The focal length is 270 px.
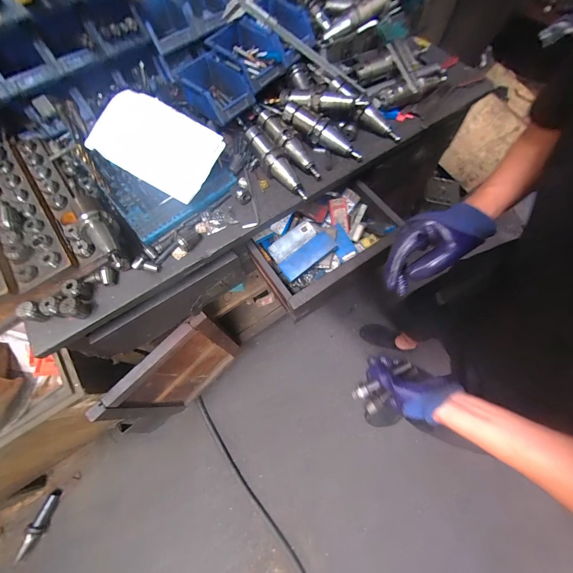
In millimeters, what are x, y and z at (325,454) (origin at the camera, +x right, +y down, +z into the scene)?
(156, 676, 1099)

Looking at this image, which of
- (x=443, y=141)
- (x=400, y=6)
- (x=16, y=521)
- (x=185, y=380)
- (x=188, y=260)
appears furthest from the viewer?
(x=16, y=521)

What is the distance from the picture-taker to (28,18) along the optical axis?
49.4 centimetres

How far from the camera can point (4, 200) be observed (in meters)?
0.526

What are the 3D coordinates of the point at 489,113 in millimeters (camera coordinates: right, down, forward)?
(873, -744, 1174)

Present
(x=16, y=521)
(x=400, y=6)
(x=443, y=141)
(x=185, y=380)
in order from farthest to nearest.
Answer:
1. (x=16, y=521)
2. (x=185, y=380)
3. (x=443, y=141)
4. (x=400, y=6)

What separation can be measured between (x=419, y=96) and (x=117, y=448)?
1506 millimetres

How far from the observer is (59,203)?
53.5 centimetres

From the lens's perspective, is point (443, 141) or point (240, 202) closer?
point (240, 202)

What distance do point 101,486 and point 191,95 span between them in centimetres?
133.8

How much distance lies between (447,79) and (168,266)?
781 millimetres

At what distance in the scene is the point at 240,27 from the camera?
1.991 feet

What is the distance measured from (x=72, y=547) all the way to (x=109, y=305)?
1.098 m

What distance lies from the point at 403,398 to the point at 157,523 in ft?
3.565

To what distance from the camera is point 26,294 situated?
46.5 cm

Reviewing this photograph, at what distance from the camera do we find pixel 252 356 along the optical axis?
3.950 feet

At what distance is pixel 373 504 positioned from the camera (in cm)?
103.9

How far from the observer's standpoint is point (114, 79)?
632mm

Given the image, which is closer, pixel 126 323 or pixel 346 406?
pixel 126 323

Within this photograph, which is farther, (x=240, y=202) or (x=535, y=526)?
(x=535, y=526)

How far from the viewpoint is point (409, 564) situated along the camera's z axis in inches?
37.49

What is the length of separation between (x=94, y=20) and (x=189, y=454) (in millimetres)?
1307

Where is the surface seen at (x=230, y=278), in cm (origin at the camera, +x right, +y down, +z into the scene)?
(-12.7, -1.9, 62.3)
